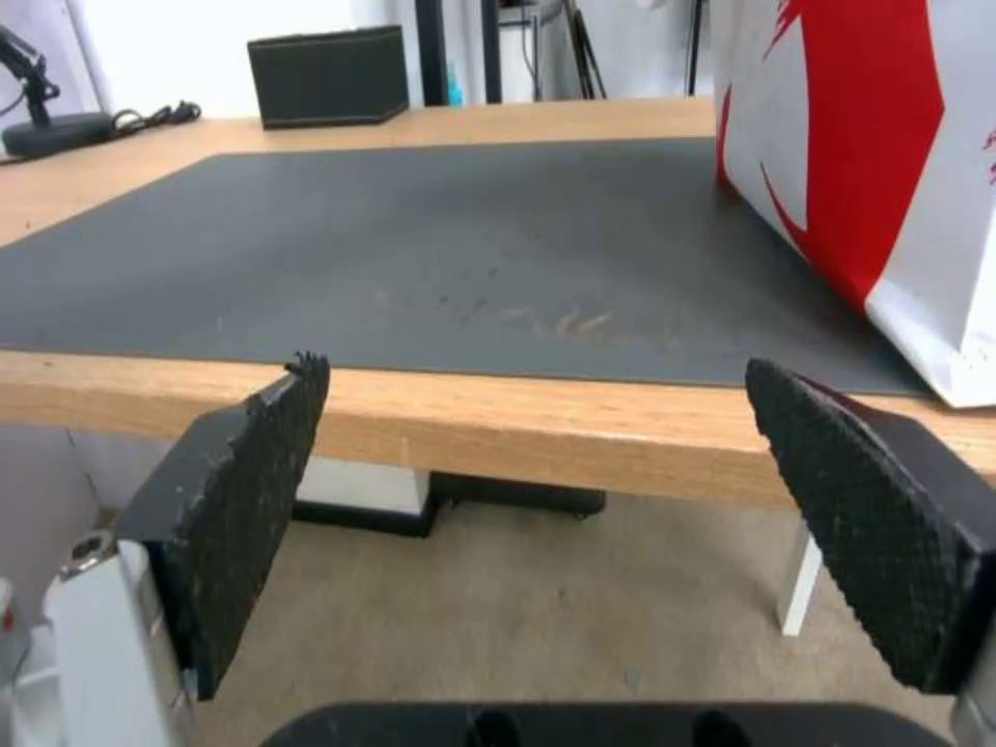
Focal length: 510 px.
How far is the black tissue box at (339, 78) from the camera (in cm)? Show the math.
Real size ≈ 22.6 cm
Edge pixels: (255, 87), (404, 72)
Size in the image = √((404 - 255)² + (87 - 72)²) = 150 px
Distance = focal length · real size / size in the image = 510 · 22.6 / 150 = 76.8 cm
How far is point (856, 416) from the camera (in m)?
0.09
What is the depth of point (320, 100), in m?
0.75
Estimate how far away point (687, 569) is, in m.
1.18
